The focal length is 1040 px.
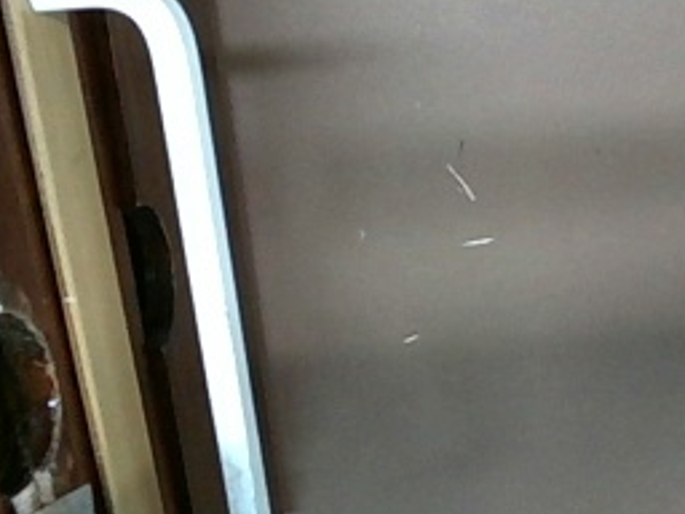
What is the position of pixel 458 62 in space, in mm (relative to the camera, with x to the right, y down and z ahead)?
(44, -73, 385)

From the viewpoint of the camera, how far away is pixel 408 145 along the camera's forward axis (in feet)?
1.302

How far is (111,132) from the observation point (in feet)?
0.850

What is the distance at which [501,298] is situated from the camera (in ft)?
1.355

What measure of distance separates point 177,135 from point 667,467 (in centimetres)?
28.3

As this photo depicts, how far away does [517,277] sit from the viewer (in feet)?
1.344

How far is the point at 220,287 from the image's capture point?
252mm

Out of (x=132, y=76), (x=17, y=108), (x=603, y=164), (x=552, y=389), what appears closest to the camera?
(x=17, y=108)

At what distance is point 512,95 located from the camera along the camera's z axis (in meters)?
0.387

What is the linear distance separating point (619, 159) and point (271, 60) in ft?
0.450

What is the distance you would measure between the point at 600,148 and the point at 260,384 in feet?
0.550

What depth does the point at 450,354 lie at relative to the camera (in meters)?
0.423

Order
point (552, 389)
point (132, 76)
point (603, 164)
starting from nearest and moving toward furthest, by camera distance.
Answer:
point (132, 76), point (603, 164), point (552, 389)

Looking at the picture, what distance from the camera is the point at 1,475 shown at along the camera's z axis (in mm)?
221

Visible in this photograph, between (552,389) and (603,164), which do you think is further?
(552,389)

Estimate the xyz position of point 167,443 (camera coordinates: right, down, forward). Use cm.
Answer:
(-4.5, 4.9, 27.8)

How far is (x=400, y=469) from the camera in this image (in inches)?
17.39

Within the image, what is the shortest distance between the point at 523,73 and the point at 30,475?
0.238 m

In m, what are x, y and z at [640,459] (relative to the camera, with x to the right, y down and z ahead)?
(0.126, 0.085, 0.430)

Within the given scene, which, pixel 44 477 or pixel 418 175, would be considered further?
pixel 418 175

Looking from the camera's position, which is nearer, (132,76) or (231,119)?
(132,76)

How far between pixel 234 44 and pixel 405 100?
2.64 inches

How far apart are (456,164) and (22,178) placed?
0.691ft
